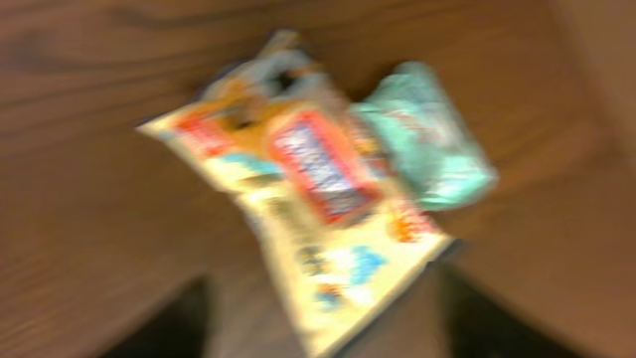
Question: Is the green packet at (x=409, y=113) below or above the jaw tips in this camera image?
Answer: Above.

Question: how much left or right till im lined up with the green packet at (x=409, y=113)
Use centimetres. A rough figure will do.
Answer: 8 cm right.

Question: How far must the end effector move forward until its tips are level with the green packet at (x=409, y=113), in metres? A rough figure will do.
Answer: 0.19 m.

